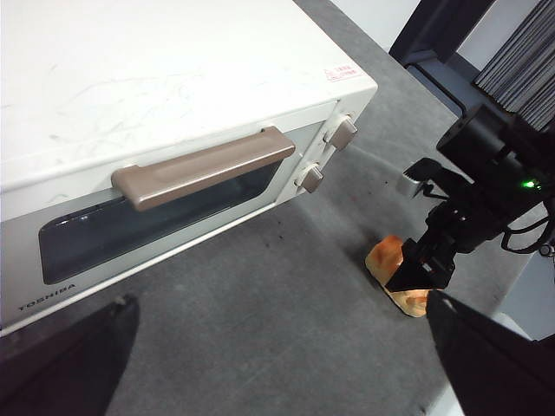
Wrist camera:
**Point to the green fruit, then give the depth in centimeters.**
no green fruit in this image

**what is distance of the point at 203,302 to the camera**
~41.0 cm

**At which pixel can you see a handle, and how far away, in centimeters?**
204,167, 25.6 cm

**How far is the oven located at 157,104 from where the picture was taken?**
~25.5 cm

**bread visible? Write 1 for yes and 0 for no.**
1

